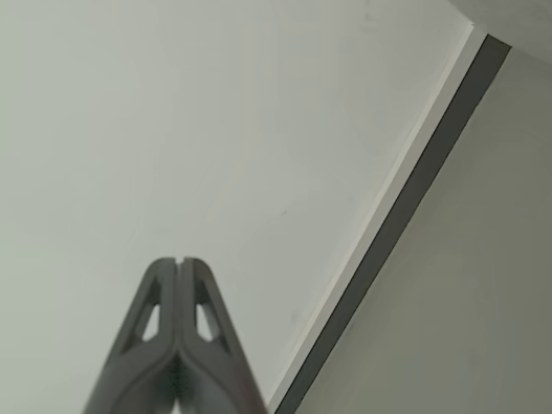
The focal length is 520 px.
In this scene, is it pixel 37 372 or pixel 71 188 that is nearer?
pixel 71 188

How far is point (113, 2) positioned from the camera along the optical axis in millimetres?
592

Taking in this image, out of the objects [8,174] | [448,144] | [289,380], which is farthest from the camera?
[289,380]

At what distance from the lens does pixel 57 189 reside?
26.66 inches

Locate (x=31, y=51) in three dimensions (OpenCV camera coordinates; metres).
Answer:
(-0.296, -0.190, 0.592)

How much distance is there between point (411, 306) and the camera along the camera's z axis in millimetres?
810

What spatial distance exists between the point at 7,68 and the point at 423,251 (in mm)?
637

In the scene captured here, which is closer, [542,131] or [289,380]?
[542,131]

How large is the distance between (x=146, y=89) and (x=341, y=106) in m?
0.263

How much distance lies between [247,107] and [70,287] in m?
0.385

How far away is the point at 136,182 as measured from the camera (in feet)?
2.300

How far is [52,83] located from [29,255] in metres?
0.262

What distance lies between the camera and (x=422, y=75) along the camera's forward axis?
73.2 cm

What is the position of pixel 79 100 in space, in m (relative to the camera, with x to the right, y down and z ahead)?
(-0.252, -0.138, 0.632)

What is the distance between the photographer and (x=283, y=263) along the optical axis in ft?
2.693

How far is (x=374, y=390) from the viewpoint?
832 millimetres

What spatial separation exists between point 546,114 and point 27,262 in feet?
2.360

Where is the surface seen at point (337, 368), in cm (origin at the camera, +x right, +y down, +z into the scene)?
(10.9, 29.2, 93.7)

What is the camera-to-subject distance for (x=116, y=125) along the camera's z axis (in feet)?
2.160

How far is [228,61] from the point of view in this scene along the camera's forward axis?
2.157ft

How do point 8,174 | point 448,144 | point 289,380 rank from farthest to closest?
1. point 289,380
2. point 448,144
3. point 8,174

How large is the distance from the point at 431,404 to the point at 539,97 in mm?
416

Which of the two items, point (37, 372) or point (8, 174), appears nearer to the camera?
point (8, 174)
